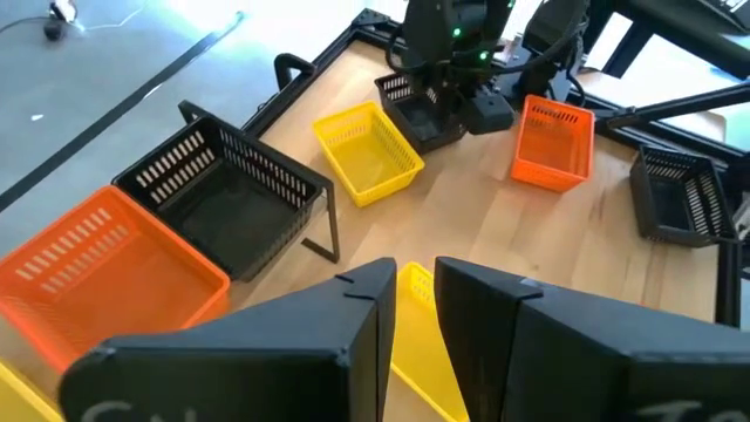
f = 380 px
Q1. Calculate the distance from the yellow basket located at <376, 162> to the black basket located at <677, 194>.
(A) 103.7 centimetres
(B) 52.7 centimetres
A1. (B)

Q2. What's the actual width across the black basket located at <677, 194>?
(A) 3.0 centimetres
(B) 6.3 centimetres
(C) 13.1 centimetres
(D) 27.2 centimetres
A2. (C)

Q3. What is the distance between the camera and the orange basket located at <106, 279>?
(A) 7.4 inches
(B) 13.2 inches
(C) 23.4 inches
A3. (B)

